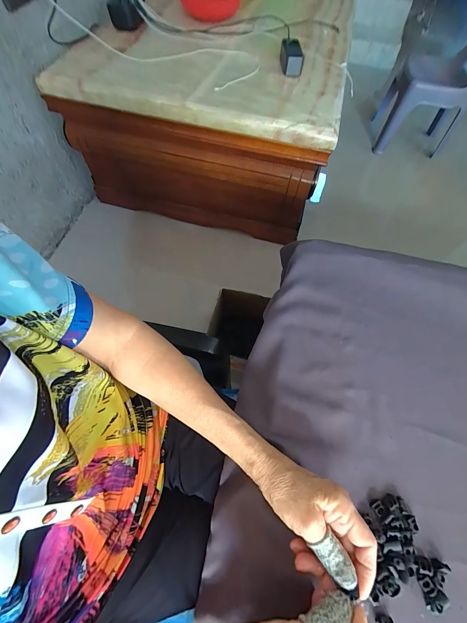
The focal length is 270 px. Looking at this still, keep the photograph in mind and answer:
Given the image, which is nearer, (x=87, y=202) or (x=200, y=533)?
(x=200, y=533)

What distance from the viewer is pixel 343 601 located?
0.233 metres

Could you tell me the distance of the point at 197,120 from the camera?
770 millimetres

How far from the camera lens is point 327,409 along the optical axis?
34.9cm

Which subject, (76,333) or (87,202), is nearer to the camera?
(76,333)

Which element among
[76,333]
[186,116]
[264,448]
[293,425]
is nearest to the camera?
[76,333]

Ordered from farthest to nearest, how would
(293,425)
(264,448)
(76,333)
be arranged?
(293,425), (264,448), (76,333)

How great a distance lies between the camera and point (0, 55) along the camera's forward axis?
720 millimetres

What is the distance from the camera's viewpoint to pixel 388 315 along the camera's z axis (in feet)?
1.360

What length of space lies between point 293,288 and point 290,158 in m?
0.580

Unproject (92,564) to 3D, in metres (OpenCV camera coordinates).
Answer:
(-0.135, 0.242, 0.277)

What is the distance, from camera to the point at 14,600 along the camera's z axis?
21.1 centimetres

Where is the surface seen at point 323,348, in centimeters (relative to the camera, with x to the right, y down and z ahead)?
(12.9, 5.2, 38.6)

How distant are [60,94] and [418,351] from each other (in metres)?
1.190

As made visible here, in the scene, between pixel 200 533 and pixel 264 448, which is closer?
pixel 264 448

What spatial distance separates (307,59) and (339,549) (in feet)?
4.211

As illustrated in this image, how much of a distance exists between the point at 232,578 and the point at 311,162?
0.910m

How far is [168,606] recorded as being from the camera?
345mm

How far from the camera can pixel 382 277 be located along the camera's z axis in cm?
43.8

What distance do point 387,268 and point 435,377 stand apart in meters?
0.179

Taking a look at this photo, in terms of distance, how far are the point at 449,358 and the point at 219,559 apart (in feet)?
1.279

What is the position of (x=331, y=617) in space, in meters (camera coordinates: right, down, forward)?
(0.079, 0.243, 0.228)

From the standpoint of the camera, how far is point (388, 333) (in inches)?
15.76
